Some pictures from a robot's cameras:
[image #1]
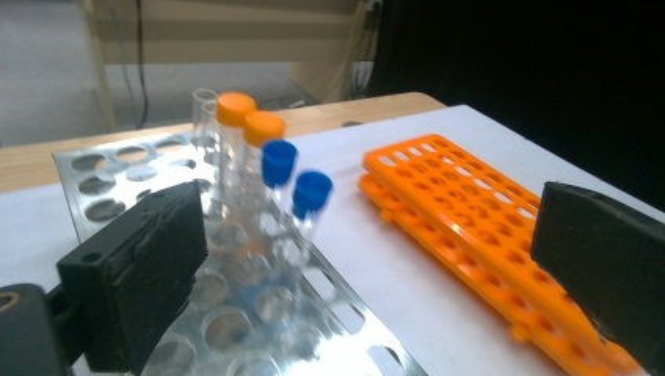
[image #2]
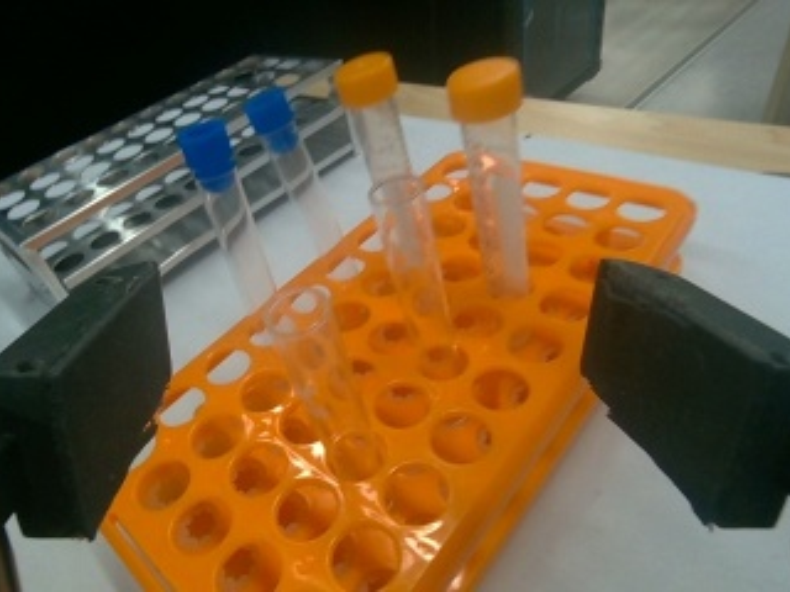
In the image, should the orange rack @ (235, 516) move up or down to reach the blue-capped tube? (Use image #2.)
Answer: up
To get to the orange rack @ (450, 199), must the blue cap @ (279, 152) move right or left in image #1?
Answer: right
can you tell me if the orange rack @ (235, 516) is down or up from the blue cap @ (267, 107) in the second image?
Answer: down
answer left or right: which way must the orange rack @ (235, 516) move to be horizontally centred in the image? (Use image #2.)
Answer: right
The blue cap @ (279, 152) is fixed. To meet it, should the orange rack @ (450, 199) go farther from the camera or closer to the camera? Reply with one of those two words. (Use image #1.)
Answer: closer
